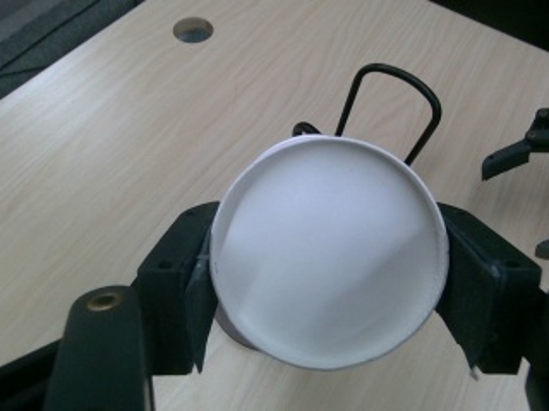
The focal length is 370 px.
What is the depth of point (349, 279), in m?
0.086
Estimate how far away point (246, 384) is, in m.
0.277
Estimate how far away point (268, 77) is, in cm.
42.4
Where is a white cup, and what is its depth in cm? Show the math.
Pixel: (330, 238)
Opposite edges: (211, 252), (446, 252)
Span in pixels = 446 - 211 = 235 px
Physical span ~ 5.2 cm
Depth = focal length * physical span / span in pixels = 370 * 5.2 / 235 = 8.2 cm
